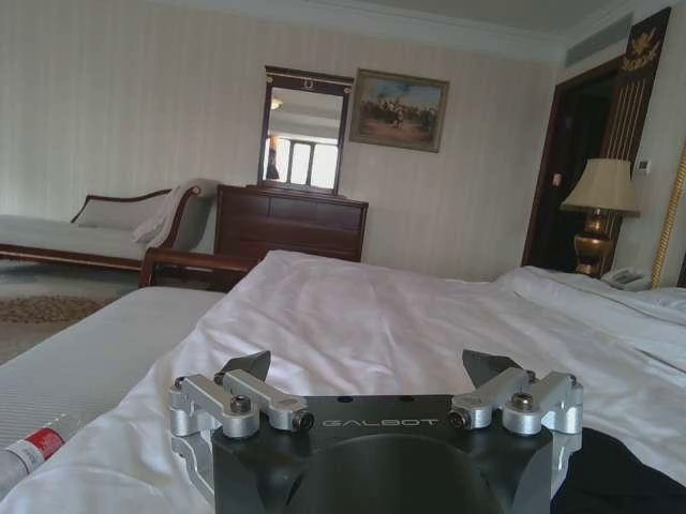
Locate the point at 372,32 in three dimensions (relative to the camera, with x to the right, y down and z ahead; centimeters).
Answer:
(23.5, -195.1, 355.7)

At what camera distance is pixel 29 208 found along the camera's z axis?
359.4cm

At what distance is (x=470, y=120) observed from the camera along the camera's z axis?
372.7 cm

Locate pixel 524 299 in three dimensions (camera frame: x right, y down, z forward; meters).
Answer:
(0.695, 0.140, 1.629)

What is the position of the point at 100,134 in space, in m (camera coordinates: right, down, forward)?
(-2.062, -1.087, 3.542)

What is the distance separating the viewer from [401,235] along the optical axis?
384.4 centimetres

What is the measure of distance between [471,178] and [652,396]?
3.244 meters

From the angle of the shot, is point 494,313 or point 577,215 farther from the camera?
point 577,215

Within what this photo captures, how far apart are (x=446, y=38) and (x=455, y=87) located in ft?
1.352

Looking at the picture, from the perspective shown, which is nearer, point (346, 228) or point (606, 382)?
point (606, 382)

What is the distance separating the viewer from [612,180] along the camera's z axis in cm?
245.6

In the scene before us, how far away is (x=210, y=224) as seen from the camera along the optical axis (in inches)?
138.03

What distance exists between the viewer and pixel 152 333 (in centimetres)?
122.0

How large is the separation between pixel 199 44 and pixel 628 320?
3.639 metres

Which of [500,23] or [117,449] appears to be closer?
[117,449]

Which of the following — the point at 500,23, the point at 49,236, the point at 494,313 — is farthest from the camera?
the point at 500,23

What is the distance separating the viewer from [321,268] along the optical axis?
157.8cm

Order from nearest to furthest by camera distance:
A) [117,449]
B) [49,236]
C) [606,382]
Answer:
[117,449], [606,382], [49,236]

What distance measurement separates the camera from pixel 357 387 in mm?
655

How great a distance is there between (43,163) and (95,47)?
106.0 centimetres

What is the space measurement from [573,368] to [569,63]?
11.679 feet

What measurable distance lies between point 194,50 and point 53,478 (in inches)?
150.10

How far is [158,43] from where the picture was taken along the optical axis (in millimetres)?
3463
